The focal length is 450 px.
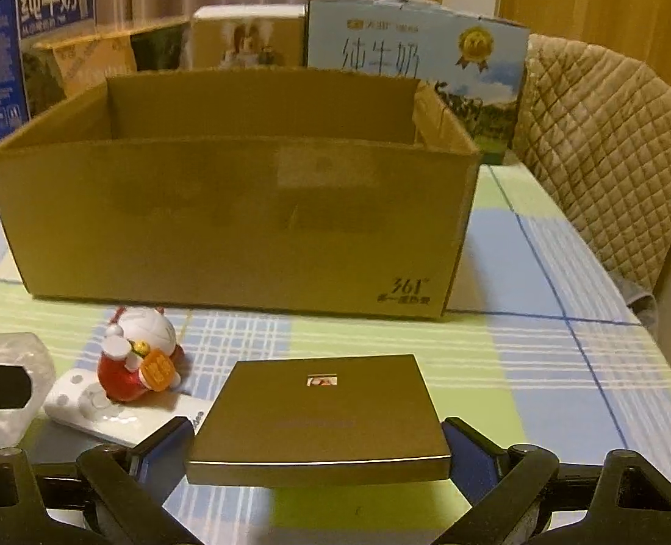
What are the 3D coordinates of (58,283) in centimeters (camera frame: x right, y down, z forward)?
(-21.1, 0.4, 30.4)

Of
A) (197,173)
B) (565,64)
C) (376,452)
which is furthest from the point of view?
(565,64)

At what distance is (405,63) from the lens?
49.3 cm

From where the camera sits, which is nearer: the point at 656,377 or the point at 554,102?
the point at 656,377

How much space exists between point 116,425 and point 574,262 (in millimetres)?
412

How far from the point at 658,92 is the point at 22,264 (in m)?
0.89

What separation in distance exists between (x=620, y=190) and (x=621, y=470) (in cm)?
76.9

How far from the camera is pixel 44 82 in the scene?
0.46 m

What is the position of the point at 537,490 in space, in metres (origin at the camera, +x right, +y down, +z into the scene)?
(0.038, 0.039, 0.071)

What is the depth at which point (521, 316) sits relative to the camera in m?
0.34

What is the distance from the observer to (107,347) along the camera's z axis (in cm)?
21.7

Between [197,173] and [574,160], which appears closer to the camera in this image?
[197,173]

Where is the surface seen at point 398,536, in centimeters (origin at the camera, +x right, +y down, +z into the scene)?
(3.1, 12.6, 19.1)

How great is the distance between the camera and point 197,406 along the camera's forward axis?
0.23 metres

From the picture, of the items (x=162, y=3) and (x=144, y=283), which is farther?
(x=162, y=3)

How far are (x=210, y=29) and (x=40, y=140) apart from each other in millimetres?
246

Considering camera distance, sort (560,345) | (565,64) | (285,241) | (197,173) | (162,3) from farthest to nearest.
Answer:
(162,3), (565,64), (560,345), (285,241), (197,173)

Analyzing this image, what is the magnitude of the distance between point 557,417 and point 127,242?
303mm

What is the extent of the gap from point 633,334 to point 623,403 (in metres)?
0.09

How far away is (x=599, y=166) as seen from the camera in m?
0.66

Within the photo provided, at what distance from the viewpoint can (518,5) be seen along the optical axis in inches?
22.64

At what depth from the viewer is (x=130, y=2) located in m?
1.18

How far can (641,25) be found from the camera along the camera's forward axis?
1.855ft
